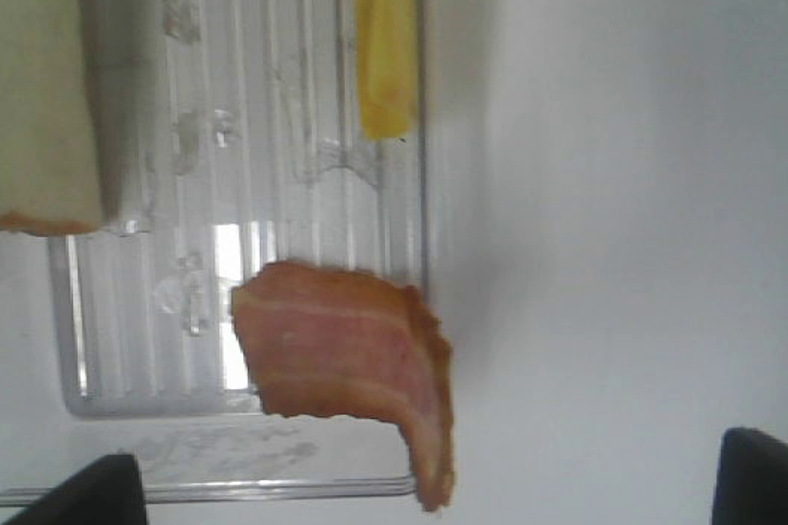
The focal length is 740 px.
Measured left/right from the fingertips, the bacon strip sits 0.9in left.
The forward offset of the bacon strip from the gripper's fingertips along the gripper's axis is 4.6in.
